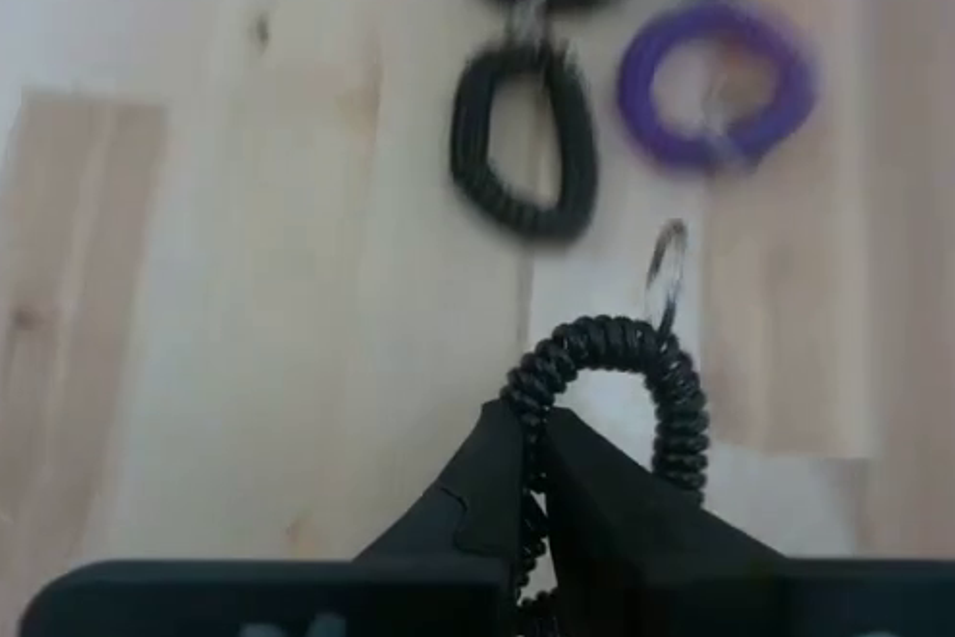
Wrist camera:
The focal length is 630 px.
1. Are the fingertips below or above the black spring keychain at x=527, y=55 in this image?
below
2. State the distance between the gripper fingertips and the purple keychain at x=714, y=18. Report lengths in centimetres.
13.2
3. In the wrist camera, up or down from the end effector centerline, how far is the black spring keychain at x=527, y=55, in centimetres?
6.4 up
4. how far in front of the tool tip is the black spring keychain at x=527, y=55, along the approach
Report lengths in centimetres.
8.2
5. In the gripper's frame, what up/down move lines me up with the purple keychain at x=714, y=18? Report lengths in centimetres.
7.4 up
